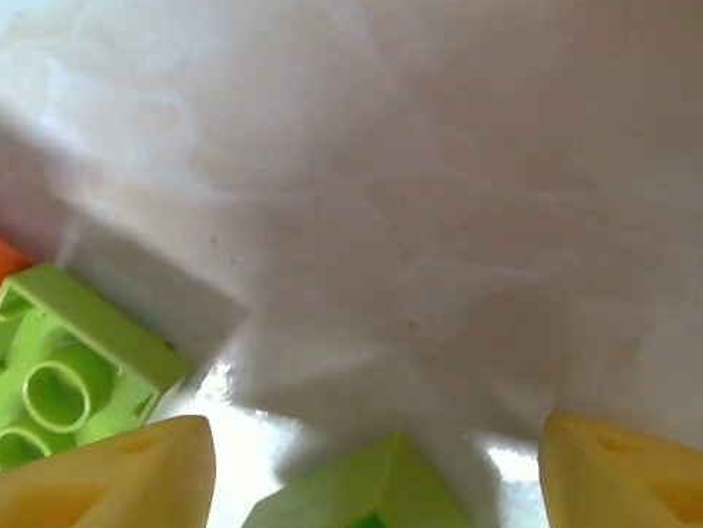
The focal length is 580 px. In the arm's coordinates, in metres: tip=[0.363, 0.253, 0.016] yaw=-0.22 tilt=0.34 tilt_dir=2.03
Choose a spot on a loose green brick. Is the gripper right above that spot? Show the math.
Loose green brick: pixel (359, 525)
Spot straight below the gripper: (377, 444)
Offset right in the picture ≈ 0.000 m
Offset up in the picture ≈ -0.004 m
Picture right, in the arm's axes = (cos(yaw), sin(yaw)) = (cos(-0.22), sin(-0.22)) = (0.976, -0.218)
Picture up, in the arm's axes = (-sin(yaw), cos(yaw)) = (0.218, 0.976)
Move = offset right × picture right + offset up × picture up = 0.000 × (0.976, -0.218) + (-0.004) × (0.218, 0.976) = (-0.001, -0.004) m
Target = tip + move = (0.363, 0.253) + (-0.001, -0.004) = (0.362, 0.249) m
Length of the move = √((-0.001)² + (-0.004)²) = 0.004 m
Lined up (within 0.02 m)? 0.004 < 0.02, so yes
